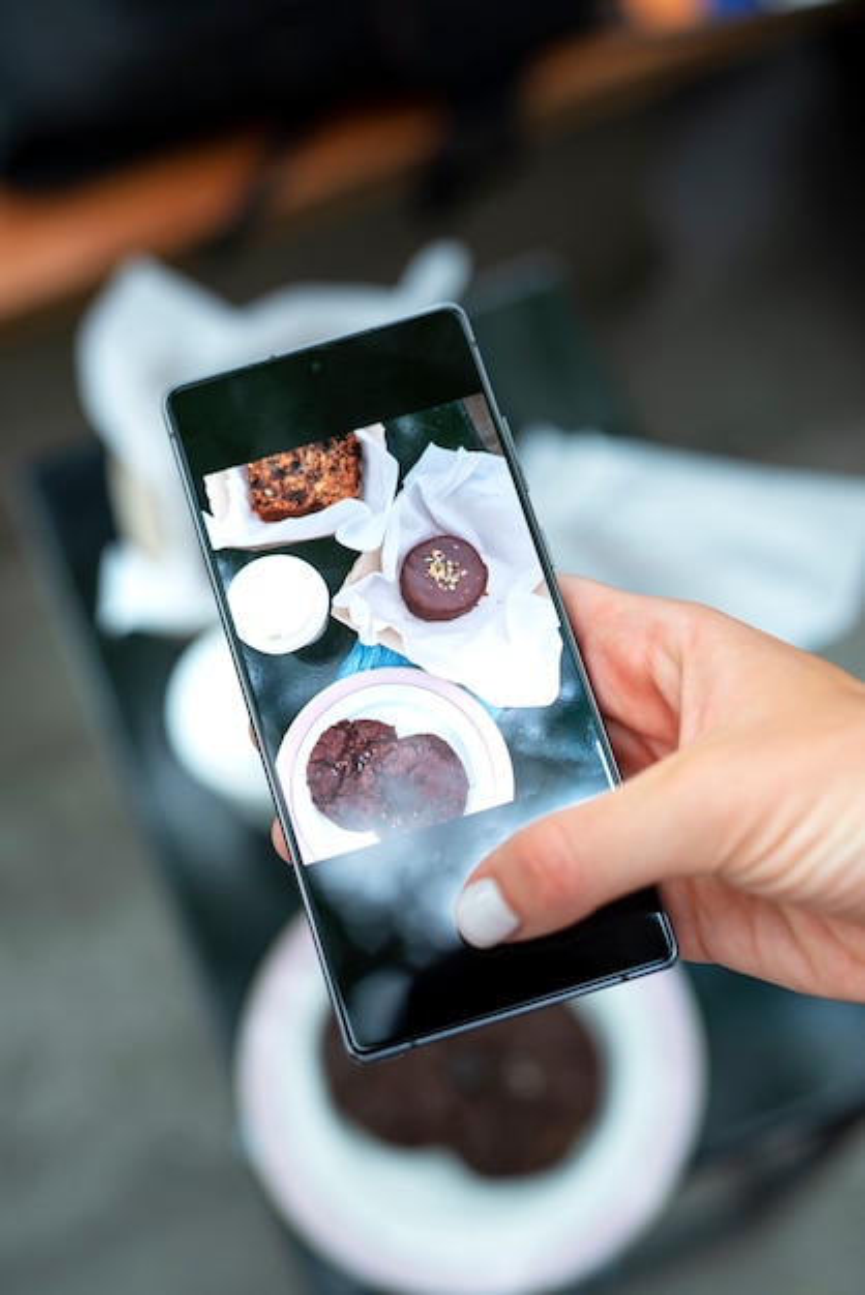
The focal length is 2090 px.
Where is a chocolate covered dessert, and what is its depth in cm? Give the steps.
Pixel: (479, 1093)
Opposite edges: (332, 1097), (601, 1089)
Span in pixels = sqrt((601 - 332)^2 + (1097 - 1089)^2) = 269 px
Physical span ≈ 8.4 cm
Depth = focal length * physical span / span in pixels = 2090 * 8.4 / 269 = 65.3 cm
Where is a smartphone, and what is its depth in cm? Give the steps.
Pixel: (402, 665)
Opposite edges: (327, 342), (489, 1018)
Span in pixels = sqrt((489 - 327)^2 + (1018 - 342)^2) = 695 px
Physical span ≈ 16.7 cm
Depth = focal length * physical span / span in pixels = 2090 * 16.7 / 695 = 50.2 cm
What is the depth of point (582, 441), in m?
0.766
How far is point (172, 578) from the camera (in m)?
0.703
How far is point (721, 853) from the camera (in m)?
0.469
